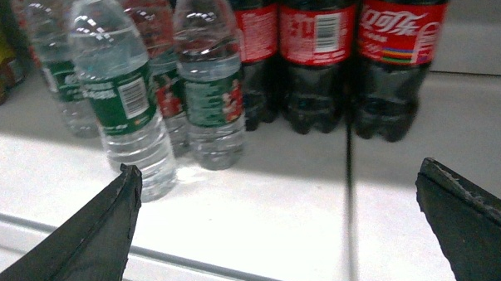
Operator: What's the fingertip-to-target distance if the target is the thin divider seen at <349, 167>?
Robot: 29.3cm
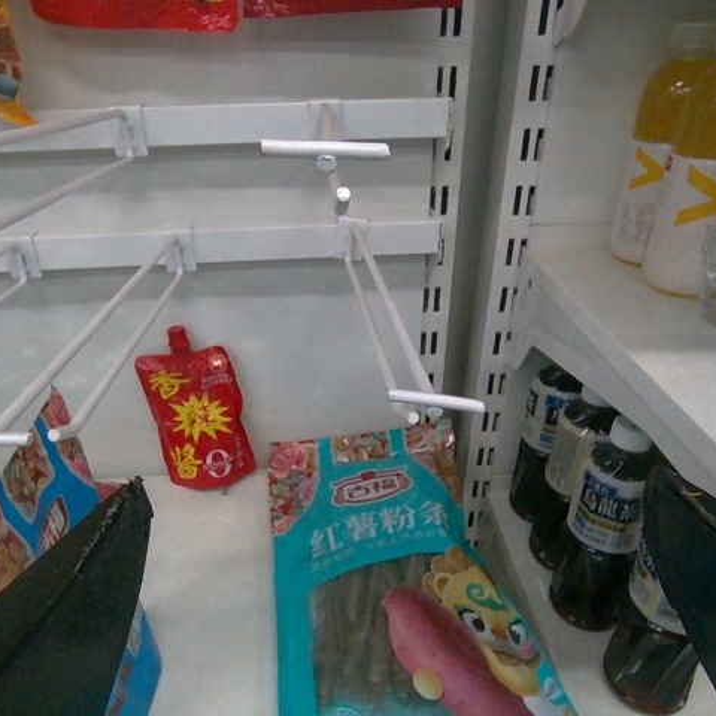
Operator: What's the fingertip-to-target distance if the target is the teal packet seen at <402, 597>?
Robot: 38.4cm
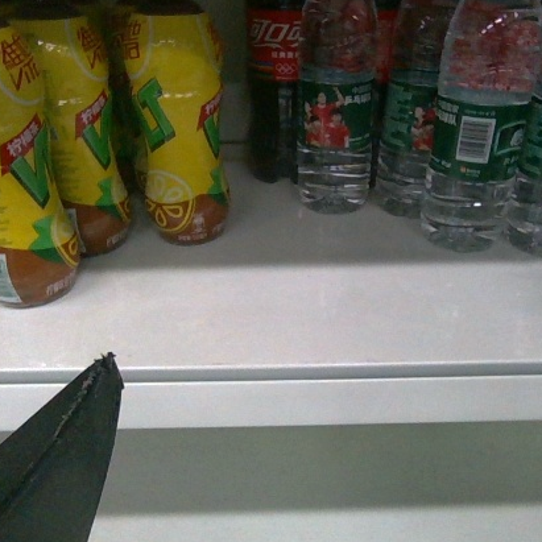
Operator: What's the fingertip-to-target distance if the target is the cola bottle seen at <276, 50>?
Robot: 41.2cm
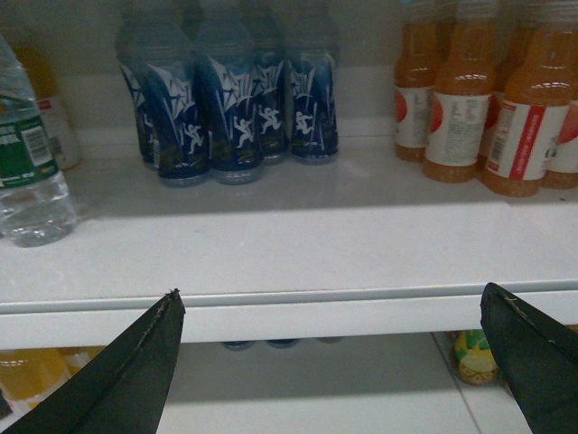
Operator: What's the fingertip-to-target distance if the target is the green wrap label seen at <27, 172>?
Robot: 32.9cm
